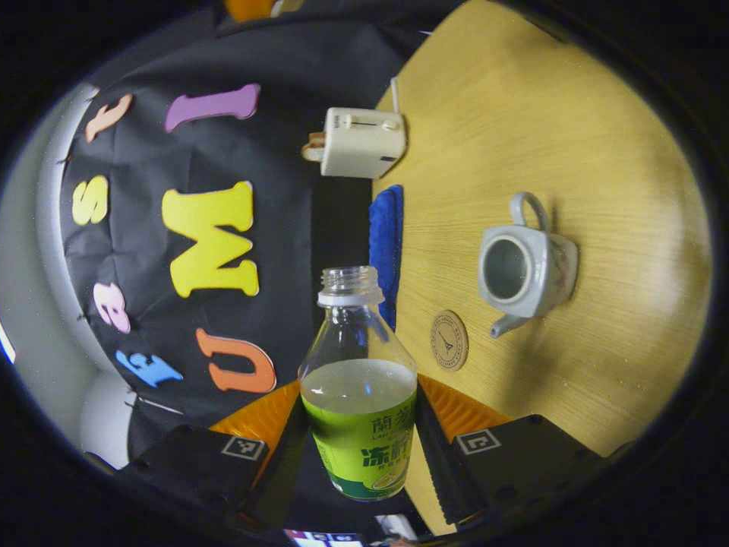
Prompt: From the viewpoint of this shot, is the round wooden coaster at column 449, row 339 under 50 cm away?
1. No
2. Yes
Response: 2

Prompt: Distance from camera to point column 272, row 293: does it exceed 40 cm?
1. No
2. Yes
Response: 2

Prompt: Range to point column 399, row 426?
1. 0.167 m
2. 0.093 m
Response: 2

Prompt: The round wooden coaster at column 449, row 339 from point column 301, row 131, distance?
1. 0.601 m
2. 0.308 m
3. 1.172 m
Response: 1

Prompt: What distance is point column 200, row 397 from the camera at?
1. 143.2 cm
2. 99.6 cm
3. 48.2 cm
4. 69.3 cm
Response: 4

